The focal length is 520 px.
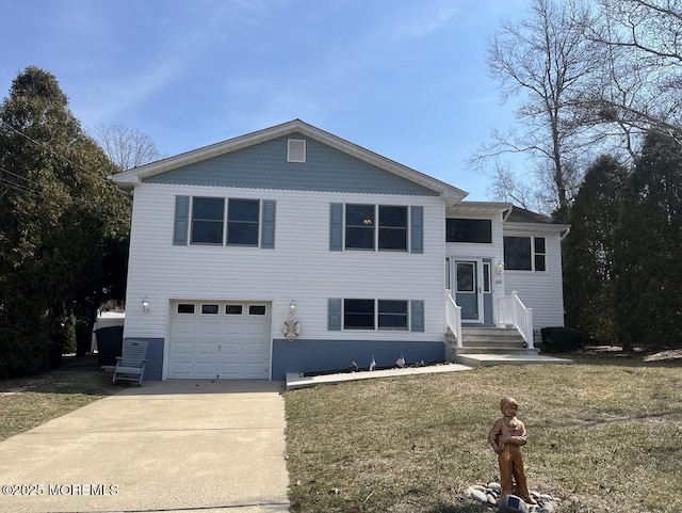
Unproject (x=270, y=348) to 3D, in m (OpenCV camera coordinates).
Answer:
(-1.87, 2.42, 13.84)

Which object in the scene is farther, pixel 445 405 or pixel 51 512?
pixel 445 405

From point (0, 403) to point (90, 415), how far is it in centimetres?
200

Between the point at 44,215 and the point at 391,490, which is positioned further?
the point at 44,215

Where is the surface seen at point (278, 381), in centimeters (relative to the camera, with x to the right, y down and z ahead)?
(-161, 321, 1350)

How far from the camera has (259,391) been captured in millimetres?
11781

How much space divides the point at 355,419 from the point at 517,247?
11995mm

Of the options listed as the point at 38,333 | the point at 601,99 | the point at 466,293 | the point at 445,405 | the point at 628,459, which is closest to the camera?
the point at 628,459

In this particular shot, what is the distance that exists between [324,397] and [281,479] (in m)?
4.73

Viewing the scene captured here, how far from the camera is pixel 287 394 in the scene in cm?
1118

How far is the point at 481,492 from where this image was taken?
438 centimetres

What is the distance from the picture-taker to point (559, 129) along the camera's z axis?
11680mm

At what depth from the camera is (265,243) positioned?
544 inches

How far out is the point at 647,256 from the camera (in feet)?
50.2

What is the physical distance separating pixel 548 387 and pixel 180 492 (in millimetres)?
6458

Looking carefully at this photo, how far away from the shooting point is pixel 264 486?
16.6 feet

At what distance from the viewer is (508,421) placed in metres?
4.11

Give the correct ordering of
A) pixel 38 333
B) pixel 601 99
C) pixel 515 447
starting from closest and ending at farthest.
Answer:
1. pixel 515 447
2. pixel 601 99
3. pixel 38 333

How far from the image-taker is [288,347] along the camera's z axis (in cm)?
1370

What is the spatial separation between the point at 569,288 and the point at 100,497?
1746 cm

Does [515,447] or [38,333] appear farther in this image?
[38,333]

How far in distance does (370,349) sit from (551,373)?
492 centimetres

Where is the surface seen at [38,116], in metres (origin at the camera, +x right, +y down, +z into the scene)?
(-8.10, -3.74, 14.05)
